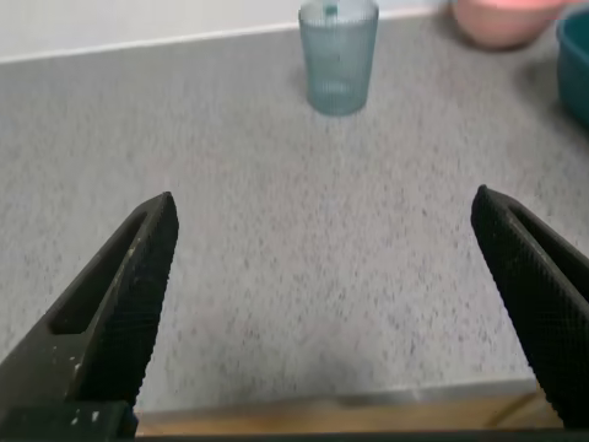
**Is point (517,166) nearer to the camera than point (459,337), or the other way round?**
point (459,337)

**quick check: point (426,398) or point (410,125) closer to cam?**
point (426,398)

**how far away is point (3,408) from the camera in this shot
I need it in cm.**
6.2

**Less than 26 centimeters from the camera: is that where point (74,150) is? (Y/N)**
N

**point (338,199) further than 70 centimeters from cam
(Y/N)**
N

